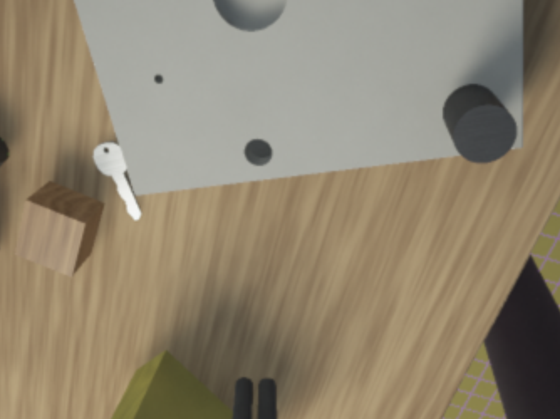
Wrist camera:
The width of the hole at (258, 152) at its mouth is 14 millimetres.
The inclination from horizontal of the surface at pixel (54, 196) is 90 deg.
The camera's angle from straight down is 27 deg.
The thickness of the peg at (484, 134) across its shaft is 24 millimetres.
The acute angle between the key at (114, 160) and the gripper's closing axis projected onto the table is 71 deg.
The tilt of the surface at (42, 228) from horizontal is 0 deg.
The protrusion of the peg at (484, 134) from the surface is 35 millimetres.
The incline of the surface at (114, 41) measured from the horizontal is 0 deg.
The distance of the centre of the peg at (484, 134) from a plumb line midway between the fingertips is 71 millimetres.
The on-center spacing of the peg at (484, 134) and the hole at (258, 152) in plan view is 100 millimetres.
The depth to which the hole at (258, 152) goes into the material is 12 millimetres.
